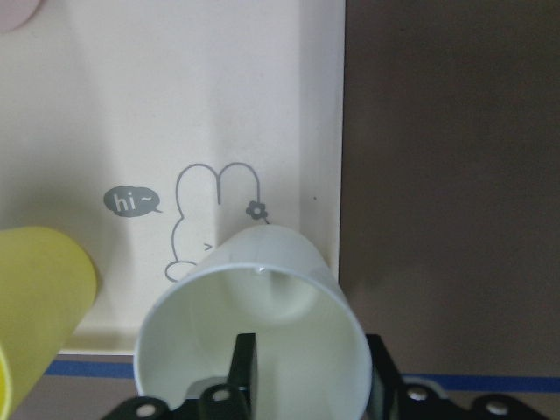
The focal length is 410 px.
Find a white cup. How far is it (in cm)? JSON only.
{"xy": [262, 290], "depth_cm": 21.5}
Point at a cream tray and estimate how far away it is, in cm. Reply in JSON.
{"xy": [87, 131], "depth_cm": 19.8}
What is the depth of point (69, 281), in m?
0.185
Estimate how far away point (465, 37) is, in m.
0.182
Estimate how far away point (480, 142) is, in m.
0.194
